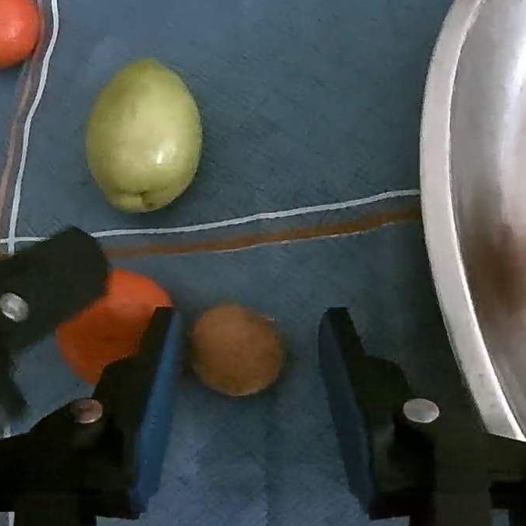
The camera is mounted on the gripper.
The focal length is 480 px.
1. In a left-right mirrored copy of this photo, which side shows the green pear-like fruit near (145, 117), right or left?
right
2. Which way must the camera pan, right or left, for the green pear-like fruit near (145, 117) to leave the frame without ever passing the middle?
right
